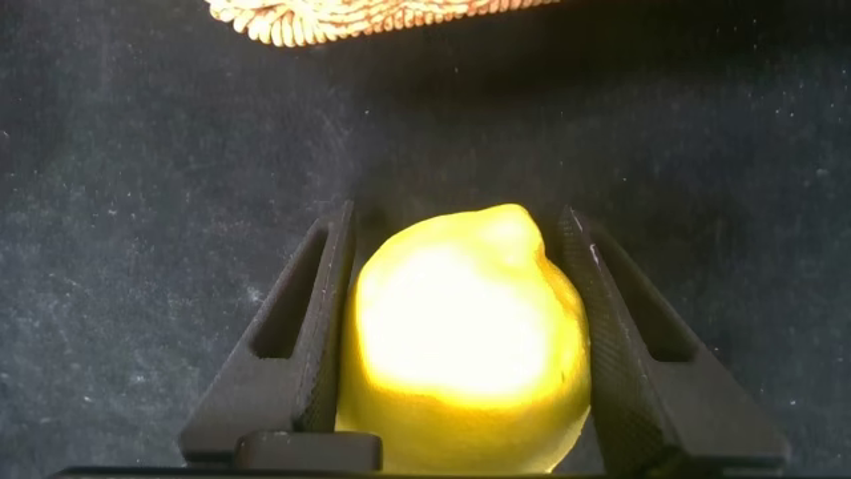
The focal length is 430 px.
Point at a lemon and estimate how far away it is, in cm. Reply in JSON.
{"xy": [466, 373], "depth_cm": 9.3}
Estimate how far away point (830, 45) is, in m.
0.112
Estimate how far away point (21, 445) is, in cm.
15.9
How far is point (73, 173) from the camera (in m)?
0.128
